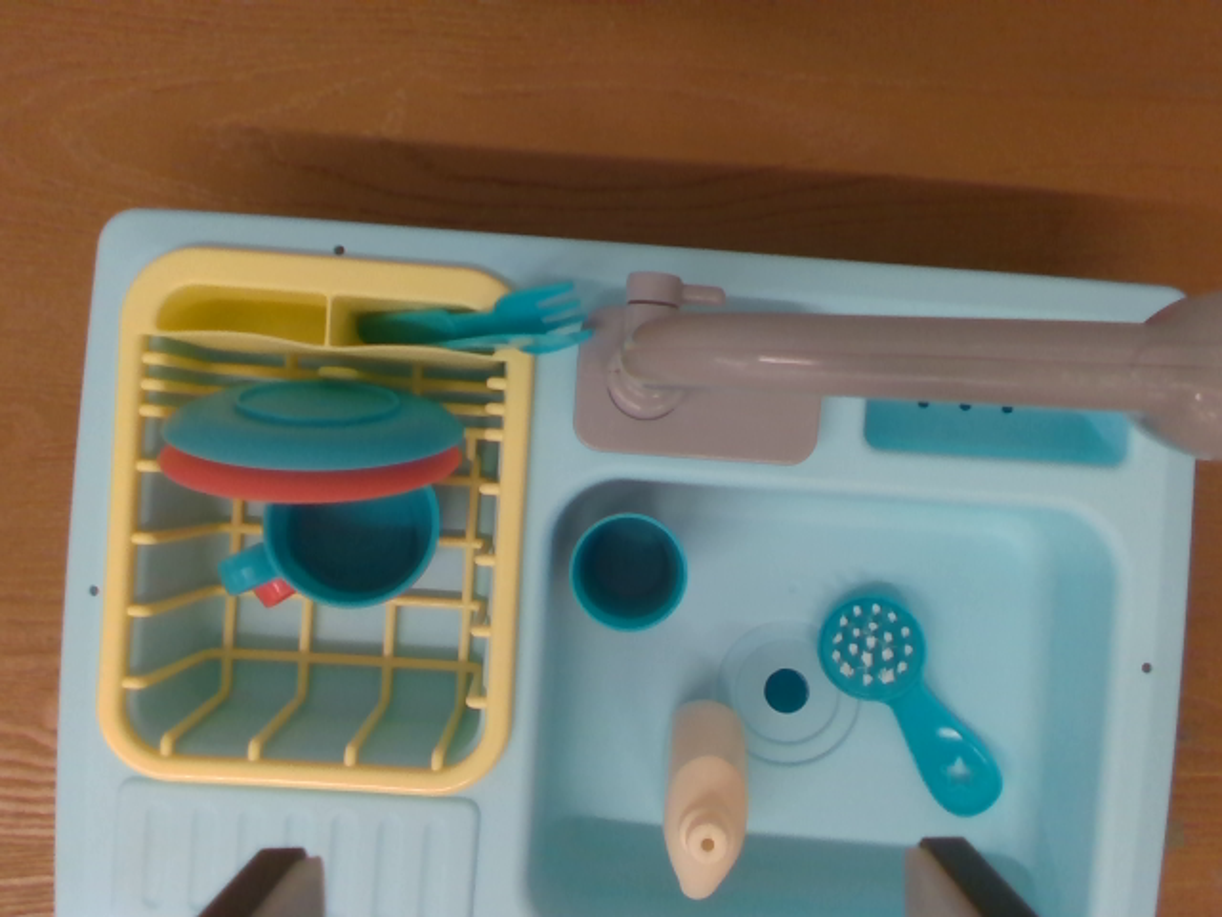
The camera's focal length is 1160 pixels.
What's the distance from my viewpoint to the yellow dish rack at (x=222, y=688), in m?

The yellow dish rack at (x=222, y=688) is at a depth of 0.465 m.

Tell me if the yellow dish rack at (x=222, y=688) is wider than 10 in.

No.

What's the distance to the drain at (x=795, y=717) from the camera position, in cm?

The estimated depth of the drain at (x=795, y=717) from the camera is 47.7 cm.

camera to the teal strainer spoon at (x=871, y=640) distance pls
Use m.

The teal strainer spoon at (x=871, y=640) sits 0.450 m from the camera.

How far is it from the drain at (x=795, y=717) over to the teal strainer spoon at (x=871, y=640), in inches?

The drain at (x=795, y=717) and the teal strainer spoon at (x=871, y=640) sit about 2.0 in from each other.

